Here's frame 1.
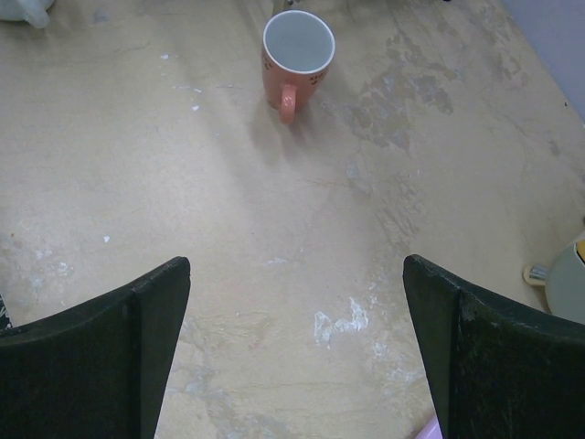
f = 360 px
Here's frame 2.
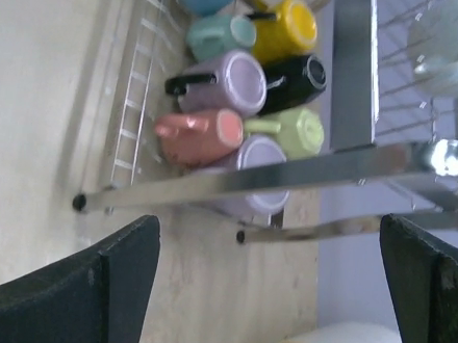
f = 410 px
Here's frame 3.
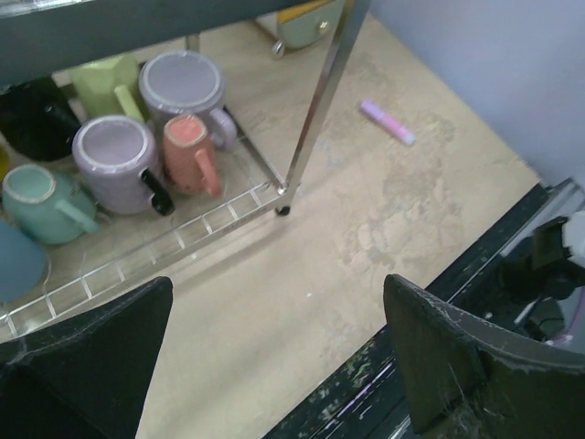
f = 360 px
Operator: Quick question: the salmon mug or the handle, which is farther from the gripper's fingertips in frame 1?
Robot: The salmon mug
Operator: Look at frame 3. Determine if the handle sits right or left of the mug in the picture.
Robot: Right
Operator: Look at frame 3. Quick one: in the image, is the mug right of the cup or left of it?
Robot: Left
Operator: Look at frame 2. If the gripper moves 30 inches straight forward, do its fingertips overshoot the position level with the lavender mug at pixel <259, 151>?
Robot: Yep
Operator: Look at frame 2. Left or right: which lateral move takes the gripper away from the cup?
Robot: Right
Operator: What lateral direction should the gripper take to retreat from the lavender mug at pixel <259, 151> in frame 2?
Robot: Right
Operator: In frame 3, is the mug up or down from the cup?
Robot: Down
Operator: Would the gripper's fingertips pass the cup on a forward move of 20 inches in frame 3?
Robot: Yep
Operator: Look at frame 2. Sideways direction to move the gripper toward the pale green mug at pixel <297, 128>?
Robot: Right
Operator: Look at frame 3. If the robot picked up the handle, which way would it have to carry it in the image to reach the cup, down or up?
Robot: Up
